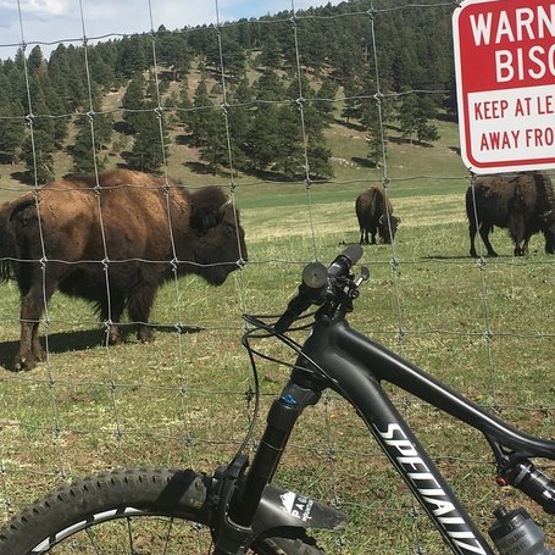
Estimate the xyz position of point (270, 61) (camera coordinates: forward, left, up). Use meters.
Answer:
(4.72, 0.04, 1.14)

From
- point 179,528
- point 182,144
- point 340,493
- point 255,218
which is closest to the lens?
point 179,528

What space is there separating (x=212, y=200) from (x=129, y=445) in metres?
6.26

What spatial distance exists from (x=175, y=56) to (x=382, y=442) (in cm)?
257

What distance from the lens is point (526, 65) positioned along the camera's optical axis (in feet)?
9.79

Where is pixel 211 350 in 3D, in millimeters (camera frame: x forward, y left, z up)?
(9116, 661, -734)

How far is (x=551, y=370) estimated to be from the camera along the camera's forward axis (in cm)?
730

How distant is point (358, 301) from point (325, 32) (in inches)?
307

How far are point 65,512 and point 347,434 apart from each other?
327 cm

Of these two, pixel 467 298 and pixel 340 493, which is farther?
pixel 467 298

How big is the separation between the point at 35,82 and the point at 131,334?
5963mm

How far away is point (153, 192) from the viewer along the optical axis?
34.8 ft

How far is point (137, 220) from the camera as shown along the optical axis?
34.9 ft

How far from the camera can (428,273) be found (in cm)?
1432

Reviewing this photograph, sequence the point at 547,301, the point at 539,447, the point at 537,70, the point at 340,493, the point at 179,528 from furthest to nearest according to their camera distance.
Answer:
the point at 547,301
the point at 340,493
the point at 179,528
the point at 537,70
the point at 539,447

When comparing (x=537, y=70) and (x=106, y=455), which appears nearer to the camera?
(x=537, y=70)

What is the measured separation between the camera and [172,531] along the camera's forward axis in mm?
3883

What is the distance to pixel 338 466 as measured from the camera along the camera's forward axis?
16.5ft

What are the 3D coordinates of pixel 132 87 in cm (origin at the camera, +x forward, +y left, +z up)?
(496, 80, 105)

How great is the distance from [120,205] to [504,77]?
7.91 meters

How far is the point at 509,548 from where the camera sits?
230 cm

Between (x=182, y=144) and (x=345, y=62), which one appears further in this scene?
(x=182, y=144)

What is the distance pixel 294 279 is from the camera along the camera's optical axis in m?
14.6
